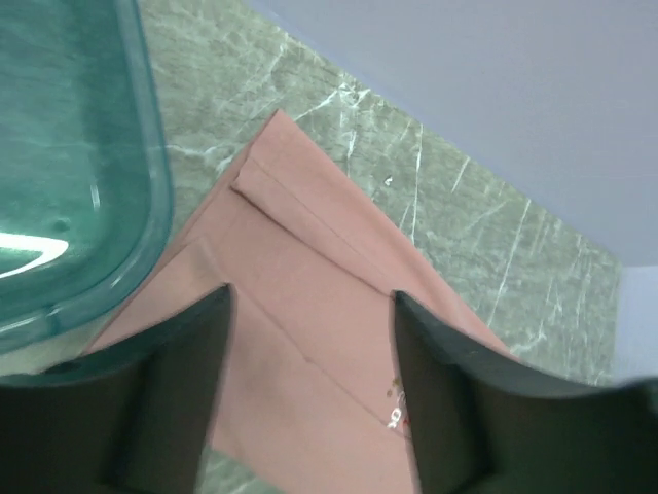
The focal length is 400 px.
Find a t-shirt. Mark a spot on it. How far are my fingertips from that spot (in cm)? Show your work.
Where the fingertips would meet: at (311, 297), depth ≈ 14.9 cm
T-shirt: at (308, 237), depth ≈ 38.5 cm
Forward = object depth − fingertip depth = 38.5 − 14.9 = 23.6 cm
Right of the fingertips ≈ -1.2 cm
Down from the fingertips ≈ -3.0 cm
Distance = √(forward² + right² + down²) = √(23.6² + (-1.2)² + (-3.0)²) = 23.8 cm
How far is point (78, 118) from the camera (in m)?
0.29
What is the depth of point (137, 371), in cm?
7.8
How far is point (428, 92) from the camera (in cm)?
44.2
